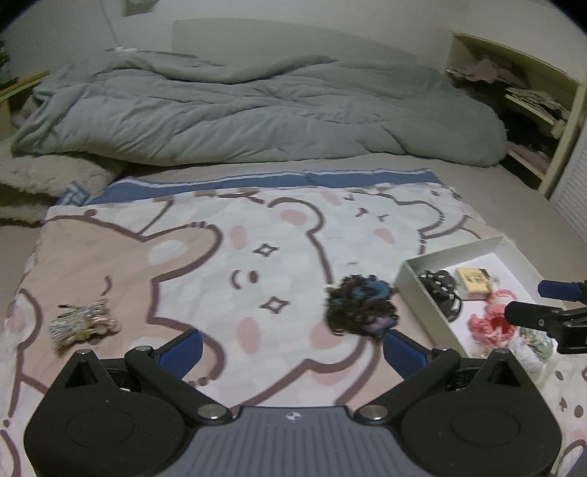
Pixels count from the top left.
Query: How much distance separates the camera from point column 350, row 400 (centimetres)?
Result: 26.8 centimetres
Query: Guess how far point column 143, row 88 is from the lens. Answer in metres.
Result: 0.554 metres
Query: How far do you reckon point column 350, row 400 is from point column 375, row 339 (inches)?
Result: 3.6 inches
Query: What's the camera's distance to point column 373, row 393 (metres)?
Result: 0.275 metres
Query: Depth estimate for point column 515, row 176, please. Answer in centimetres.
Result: 91.5 centimetres
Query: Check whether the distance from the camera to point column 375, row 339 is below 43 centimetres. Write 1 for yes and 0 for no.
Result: 1
